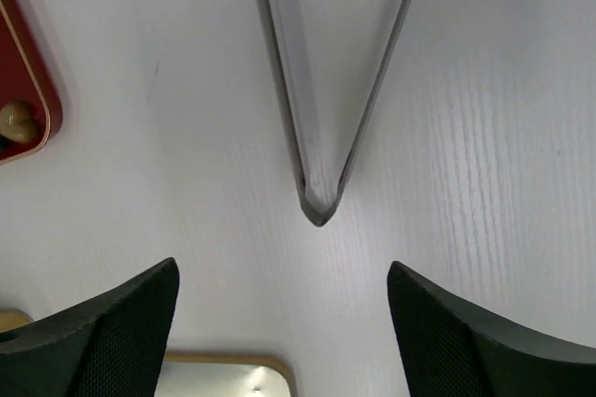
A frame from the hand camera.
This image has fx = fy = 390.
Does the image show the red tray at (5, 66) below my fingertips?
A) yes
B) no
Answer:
B
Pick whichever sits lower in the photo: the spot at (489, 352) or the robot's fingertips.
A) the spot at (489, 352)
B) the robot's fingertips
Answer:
A
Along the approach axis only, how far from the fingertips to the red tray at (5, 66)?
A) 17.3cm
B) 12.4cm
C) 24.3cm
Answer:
A
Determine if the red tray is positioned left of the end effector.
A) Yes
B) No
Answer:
A
